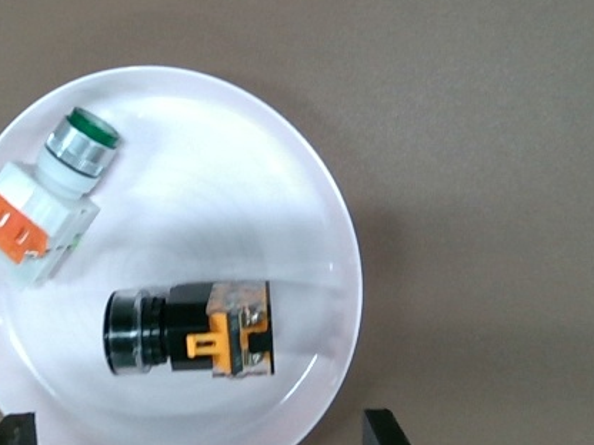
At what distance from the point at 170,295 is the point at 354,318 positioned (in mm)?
76

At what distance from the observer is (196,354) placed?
21.1 centimetres

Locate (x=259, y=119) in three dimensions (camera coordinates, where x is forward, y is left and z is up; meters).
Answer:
(0.229, 0.016, 0.043)

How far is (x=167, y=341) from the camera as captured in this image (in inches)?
8.46

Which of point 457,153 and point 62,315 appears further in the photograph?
point 62,315

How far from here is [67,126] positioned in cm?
22.2

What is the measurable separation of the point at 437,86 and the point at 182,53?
110mm

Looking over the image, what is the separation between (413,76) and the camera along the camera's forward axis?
23.3 cm

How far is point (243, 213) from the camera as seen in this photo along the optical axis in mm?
241

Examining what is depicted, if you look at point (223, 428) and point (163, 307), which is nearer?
point (163, 307)

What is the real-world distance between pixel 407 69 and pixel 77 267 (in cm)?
17.2

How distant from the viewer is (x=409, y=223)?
237mm

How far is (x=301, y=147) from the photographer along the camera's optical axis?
0.225m

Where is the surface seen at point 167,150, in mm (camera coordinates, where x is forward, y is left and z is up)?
(241, 58, 32)

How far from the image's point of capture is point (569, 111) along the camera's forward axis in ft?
0.750

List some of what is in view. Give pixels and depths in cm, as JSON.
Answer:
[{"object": "switch", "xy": [189, 330], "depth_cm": 21.2}, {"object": "white plate", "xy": [162, 211], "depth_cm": 24.6}]

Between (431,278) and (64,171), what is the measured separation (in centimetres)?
16.0
